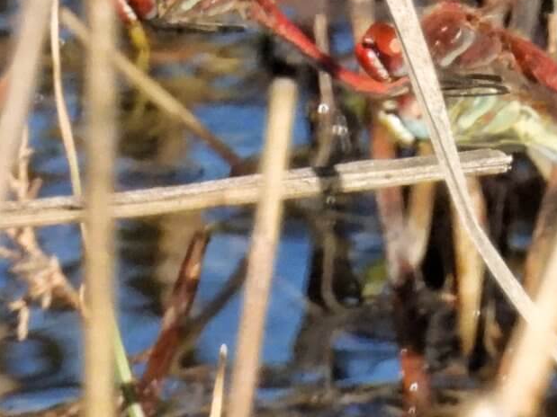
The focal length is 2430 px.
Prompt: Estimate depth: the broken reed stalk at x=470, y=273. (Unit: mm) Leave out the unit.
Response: 339

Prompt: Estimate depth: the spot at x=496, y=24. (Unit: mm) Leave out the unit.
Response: 335

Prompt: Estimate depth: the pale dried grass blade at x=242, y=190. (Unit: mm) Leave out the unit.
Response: 292

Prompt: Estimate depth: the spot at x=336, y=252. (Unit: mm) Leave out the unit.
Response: 369

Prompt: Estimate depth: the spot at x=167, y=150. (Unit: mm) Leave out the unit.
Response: 391

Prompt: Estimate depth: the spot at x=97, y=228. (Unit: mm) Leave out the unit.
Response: 230

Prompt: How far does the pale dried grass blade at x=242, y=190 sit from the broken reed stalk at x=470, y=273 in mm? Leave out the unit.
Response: 56

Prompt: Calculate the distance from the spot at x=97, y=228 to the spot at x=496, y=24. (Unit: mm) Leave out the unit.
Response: 115

